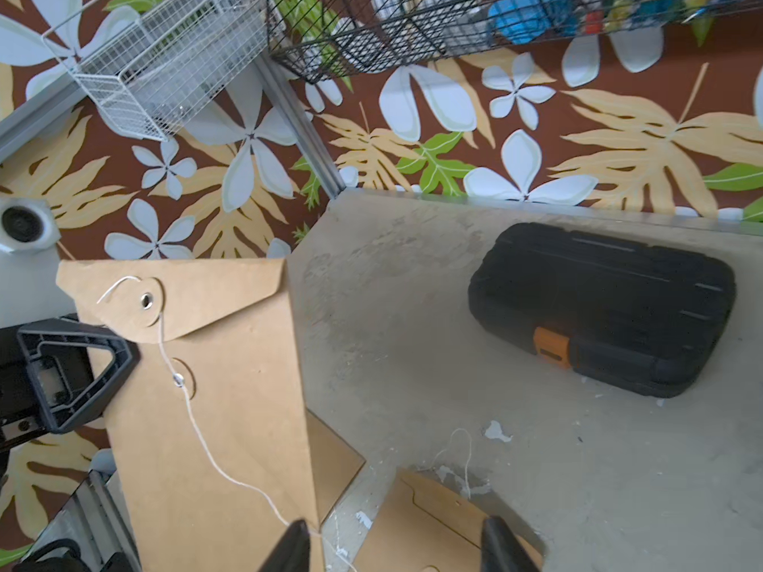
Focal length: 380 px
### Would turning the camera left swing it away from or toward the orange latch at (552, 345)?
away from

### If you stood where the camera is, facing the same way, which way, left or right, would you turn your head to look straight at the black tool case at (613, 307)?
right

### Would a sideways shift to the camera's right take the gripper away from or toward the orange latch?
toward

